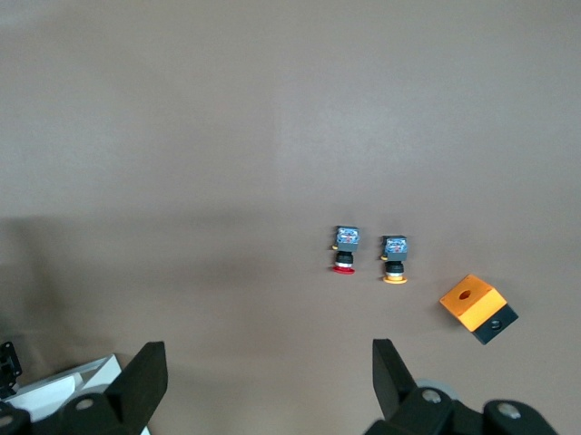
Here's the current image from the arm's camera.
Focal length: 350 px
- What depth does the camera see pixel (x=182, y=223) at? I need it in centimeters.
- 59.5 centimetres.
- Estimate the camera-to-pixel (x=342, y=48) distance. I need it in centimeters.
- 55.0 centimetres.
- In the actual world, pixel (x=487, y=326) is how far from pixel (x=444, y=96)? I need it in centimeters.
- 37.1 centimetres.
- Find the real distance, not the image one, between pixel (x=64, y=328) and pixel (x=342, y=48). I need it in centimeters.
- 67.7 centimetres.
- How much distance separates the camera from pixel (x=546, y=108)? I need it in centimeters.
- 56.3 centimetres.
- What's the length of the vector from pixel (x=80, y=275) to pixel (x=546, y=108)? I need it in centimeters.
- 83.1 centimetres.
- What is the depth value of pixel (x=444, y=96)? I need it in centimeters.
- 56.1 centimetres.
